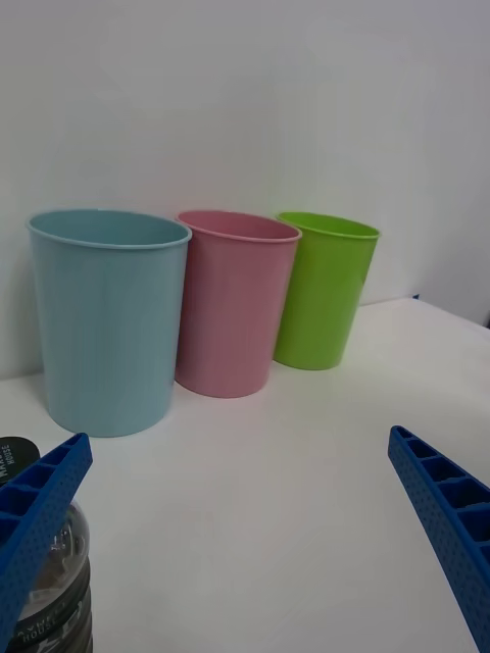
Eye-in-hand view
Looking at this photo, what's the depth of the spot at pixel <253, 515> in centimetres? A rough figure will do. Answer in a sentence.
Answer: It's about 37 cm away.
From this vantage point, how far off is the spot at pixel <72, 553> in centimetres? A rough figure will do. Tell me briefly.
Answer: 19 cm or so.
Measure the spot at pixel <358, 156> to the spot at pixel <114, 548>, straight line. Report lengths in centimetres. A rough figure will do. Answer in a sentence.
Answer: It's about 70 cm.
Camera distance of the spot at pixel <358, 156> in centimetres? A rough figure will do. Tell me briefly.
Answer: Maybe 72 cm.
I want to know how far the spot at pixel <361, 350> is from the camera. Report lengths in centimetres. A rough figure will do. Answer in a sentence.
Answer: It's about 74 cm away.
